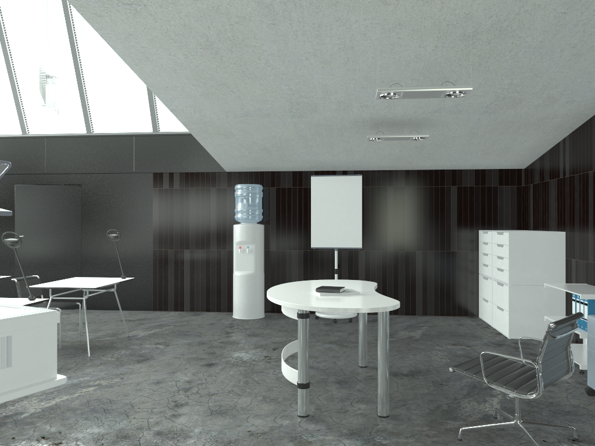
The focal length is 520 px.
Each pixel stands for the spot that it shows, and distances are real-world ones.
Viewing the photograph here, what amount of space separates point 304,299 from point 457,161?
390cm

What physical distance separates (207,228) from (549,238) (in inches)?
171

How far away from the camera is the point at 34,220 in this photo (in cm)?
738

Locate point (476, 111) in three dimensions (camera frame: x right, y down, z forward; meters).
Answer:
(1.69, -1.05, 4.87)

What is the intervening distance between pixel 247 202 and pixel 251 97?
2.30 metres

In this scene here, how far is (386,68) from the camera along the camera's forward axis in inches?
159

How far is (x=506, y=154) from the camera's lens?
6208 millimetres

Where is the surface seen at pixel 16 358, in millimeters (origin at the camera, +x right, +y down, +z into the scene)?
(-996, 479, 1827)

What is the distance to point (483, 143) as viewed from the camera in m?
5.80

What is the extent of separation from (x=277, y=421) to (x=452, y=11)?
2832 millimetres

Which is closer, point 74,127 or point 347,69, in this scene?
point 347,69

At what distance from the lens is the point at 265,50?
378 cm

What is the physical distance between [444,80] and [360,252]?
3258 mm

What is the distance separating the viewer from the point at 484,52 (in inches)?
148

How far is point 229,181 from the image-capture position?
7241 millimetres

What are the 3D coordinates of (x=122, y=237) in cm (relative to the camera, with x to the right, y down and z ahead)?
(-251, 20, 741)

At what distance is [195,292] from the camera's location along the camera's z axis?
7.29 metres

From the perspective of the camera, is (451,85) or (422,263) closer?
(451,85)

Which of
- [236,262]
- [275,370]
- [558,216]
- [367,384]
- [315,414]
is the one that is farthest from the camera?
[236,262]

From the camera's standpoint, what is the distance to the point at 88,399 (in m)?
3.69

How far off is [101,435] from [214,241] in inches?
169

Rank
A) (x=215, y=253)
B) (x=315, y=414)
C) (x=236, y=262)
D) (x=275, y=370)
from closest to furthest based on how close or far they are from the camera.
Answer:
(x=315, y=414), (x=275, y=370), (x=236, y=262), (x=215, y=253)
